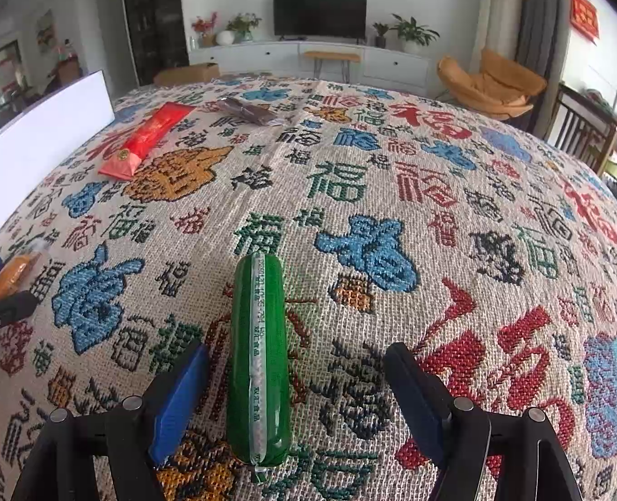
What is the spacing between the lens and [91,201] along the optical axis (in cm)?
19.8

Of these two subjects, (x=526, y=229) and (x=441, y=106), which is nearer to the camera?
(x=526, y=229)

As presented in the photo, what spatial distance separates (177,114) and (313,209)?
212 mm

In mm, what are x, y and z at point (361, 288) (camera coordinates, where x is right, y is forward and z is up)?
(27, 140, -19)

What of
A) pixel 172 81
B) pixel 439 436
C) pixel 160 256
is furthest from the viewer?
pixel 172 81

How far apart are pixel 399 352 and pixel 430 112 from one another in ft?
1.241

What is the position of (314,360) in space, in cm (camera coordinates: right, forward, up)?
(0.3, 11.3, -4.7)

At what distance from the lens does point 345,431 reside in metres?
0.092

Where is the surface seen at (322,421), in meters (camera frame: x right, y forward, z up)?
(0.006, 0.094, -0.066)

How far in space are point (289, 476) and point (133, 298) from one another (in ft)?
0.393

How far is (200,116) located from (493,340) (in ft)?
1.233

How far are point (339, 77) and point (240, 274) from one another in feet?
8.698

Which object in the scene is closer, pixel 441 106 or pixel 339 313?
pixel 339 313

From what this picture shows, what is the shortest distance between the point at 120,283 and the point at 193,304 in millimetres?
54

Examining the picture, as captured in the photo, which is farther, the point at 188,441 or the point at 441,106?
the point at 441,106

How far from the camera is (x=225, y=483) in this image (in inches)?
2.93

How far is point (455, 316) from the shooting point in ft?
0.423

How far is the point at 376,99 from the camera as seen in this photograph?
369 millimetres

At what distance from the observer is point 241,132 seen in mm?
269

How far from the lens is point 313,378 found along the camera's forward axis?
0.351 ft

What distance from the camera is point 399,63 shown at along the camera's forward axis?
201.6 centimetres

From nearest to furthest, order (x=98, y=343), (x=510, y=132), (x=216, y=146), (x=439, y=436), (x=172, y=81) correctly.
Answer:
(x=439, y=436)
(x=98, y=343)
(x=216, y=146)
(x=510, y=132)
(x=172, y=81)

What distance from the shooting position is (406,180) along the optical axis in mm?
212
